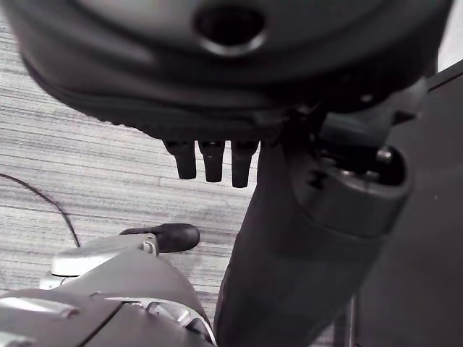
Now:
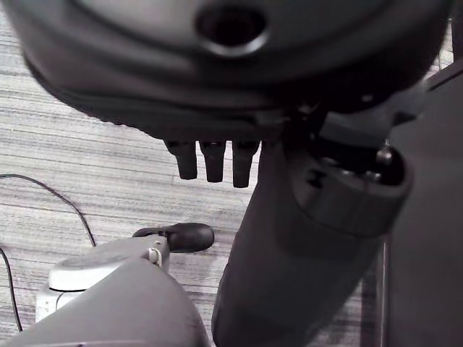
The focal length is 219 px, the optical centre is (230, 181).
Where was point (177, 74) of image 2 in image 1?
on the gripper
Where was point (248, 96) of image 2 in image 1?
on the gripper
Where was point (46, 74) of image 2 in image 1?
on the gripper
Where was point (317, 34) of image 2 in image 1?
on the gripper
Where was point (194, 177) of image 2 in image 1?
on the gripper
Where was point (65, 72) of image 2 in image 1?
on the gripper
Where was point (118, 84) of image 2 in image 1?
on the gripper
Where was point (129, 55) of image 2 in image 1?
on the gripper
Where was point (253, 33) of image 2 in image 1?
on the gripper
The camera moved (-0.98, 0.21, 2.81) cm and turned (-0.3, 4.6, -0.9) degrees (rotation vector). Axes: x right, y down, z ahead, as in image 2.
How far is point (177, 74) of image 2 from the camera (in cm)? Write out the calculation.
In image 1: it moves with the camera, so can't triangulate
Depth by eye ≈ 4.9 cm
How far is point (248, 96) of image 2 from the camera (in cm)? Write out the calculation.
In image 1: it moves with the camera, so can't triangulate
Depth by eye ≈ 5.5 cm
